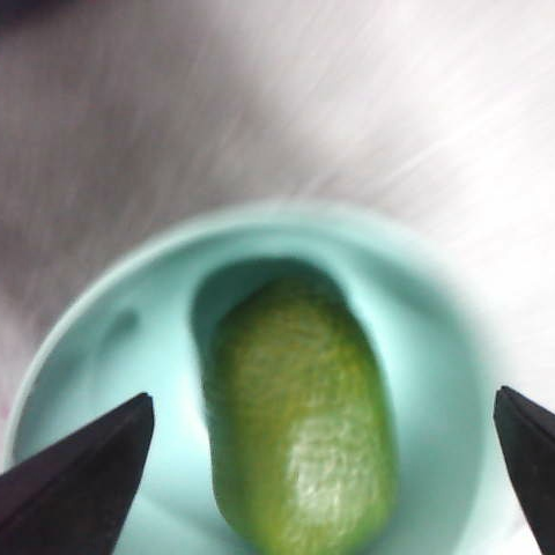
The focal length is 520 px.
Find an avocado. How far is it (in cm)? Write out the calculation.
Location: (301, 422)
Edge pixels: (211, 422), (387, 409)
Span in pixels = √((387 - 211)² + (422 - 409)²) = 176 px
True span ≈ 5.2 cm
Distance from the camera = focal length × true span / span in pixels = 520 × 5.2 / 176 = 15.4 cm
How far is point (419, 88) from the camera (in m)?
0.18
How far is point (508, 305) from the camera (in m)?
0.19
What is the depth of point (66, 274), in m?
0.16
